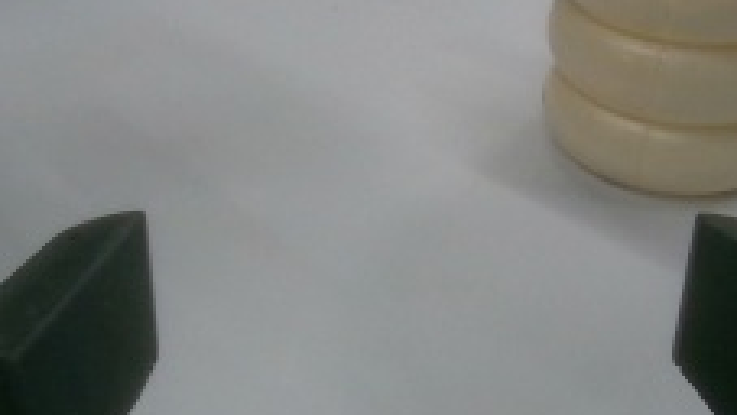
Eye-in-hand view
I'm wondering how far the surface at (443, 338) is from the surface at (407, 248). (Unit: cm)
I get 4.5 cm.
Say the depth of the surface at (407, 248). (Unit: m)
The camera is 0.270 m from the surface at (407, 248).
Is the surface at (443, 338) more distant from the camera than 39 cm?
No.
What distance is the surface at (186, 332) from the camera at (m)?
The surface at (186, 332) sits about 0.248 m away.
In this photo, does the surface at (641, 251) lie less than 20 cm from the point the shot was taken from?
No.
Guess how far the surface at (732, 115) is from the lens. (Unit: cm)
That's 24.4 cm.
